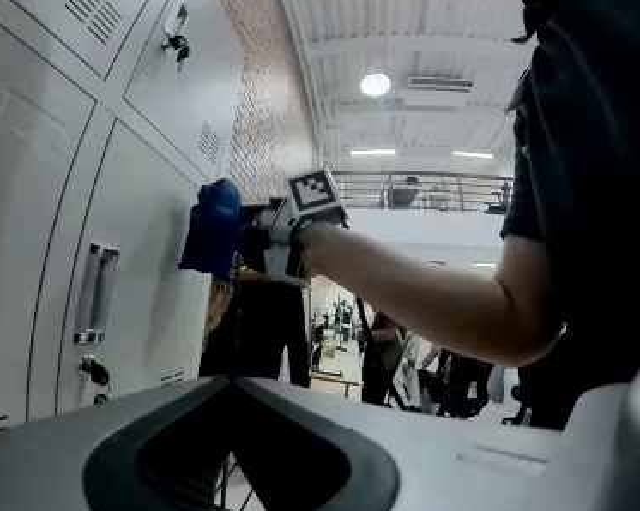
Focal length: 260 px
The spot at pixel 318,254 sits 34.9 centimetres from the camera.
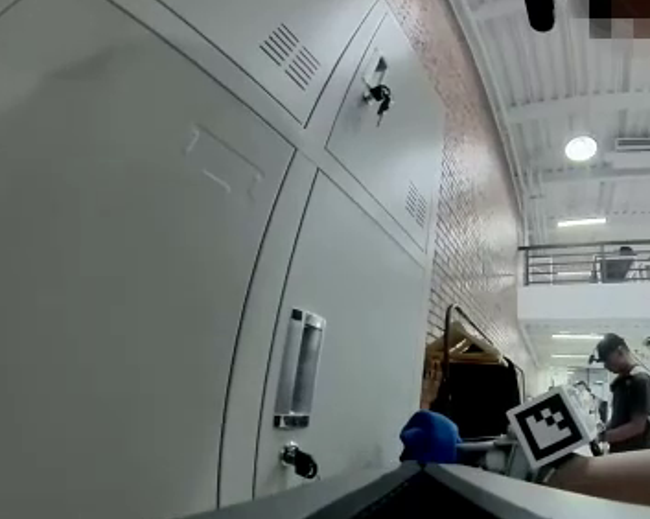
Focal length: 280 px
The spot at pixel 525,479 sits 15.7 centimetres from the camera.
